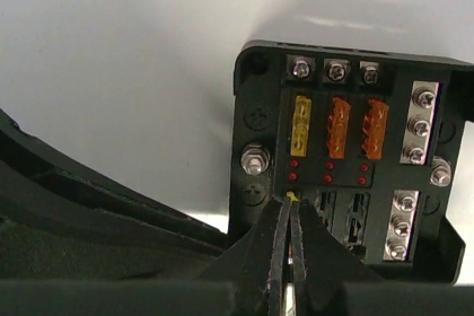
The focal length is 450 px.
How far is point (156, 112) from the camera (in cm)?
17.0
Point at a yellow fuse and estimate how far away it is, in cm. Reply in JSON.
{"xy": [303, 105], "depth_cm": 14.2}
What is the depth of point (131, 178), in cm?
17.8
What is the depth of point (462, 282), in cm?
21.6
